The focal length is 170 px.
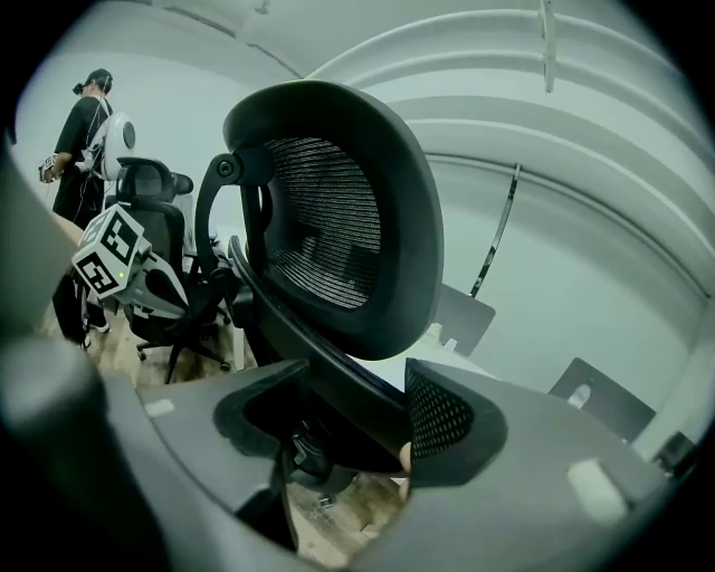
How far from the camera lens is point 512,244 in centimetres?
67.4

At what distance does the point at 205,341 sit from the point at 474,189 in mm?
2054

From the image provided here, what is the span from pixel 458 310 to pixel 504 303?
1.153 ft

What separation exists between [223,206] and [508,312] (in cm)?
274.3

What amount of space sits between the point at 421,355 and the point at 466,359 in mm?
241

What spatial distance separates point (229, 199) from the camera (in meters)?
1.61

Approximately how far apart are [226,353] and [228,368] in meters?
0.14

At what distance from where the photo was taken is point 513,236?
0.67m

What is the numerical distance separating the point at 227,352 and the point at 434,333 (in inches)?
52.12

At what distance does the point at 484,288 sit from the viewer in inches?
30.35

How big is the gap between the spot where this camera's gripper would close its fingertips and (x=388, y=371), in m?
0.41

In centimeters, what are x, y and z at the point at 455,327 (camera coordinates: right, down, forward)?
(39.8, 18.8, 62.7)

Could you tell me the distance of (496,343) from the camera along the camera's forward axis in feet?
2.33

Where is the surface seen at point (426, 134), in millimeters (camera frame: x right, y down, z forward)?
(404, -880, 774)

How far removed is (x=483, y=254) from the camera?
30.51 inches

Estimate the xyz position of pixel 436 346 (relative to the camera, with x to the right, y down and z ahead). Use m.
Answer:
(0.321, 0.266, 0.634)

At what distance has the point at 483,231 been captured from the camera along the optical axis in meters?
0.77

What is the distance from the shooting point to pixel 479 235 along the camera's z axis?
780mm

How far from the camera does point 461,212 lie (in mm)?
834
